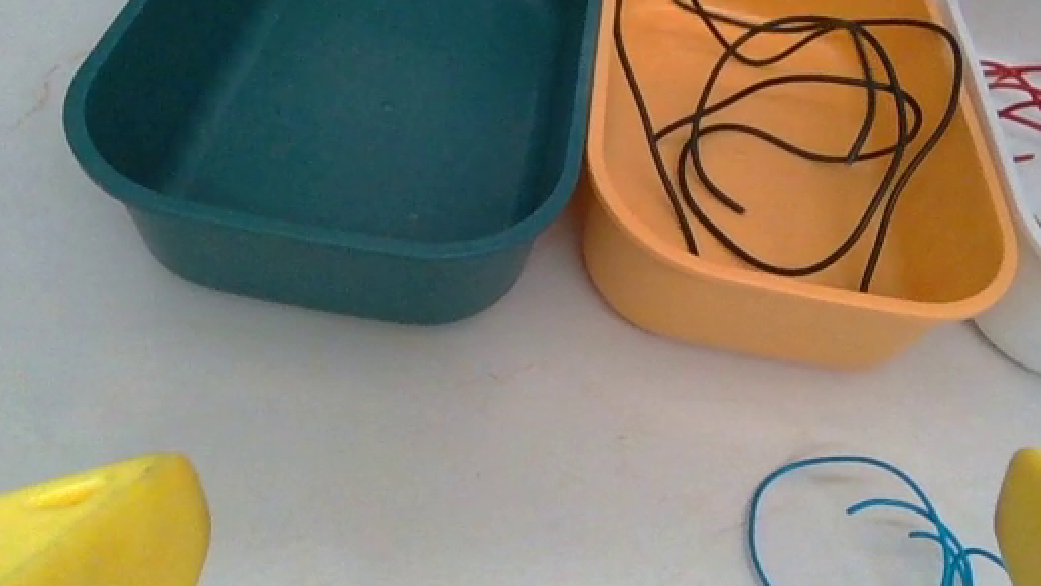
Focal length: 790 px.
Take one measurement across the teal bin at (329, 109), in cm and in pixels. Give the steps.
Real size ≈ 16.5 cm
Edges: (114, 22), (586, 117)
Size in the image = √((586 − 114)² + (117 − 22)²) = 481 px
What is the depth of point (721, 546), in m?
0.261
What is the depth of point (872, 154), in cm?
37.9
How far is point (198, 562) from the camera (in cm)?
9.5
